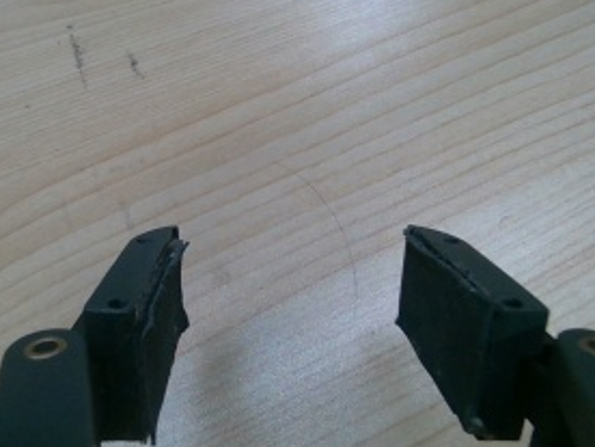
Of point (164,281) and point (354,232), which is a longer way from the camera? Point (354,232)
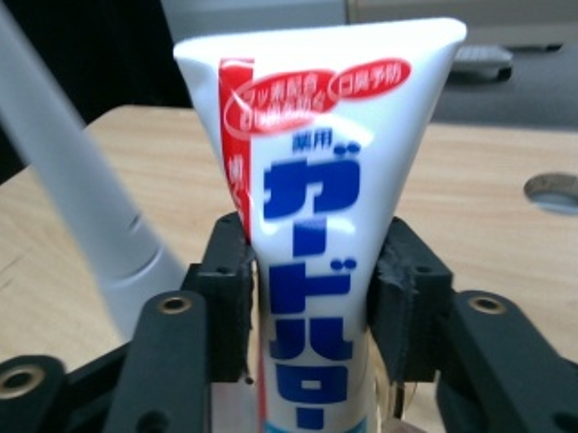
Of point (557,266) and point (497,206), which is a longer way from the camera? Point (497,206)
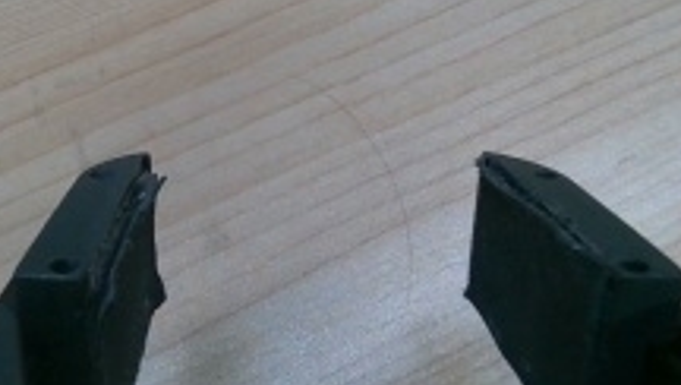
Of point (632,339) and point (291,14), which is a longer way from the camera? Point (291,14)
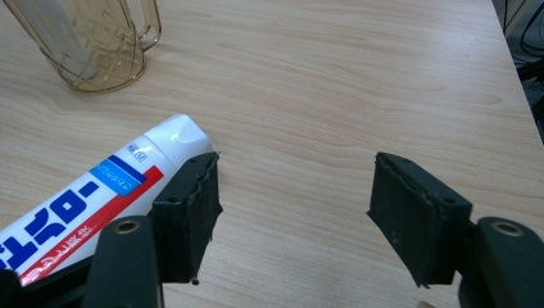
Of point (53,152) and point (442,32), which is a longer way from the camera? Point (442,32)
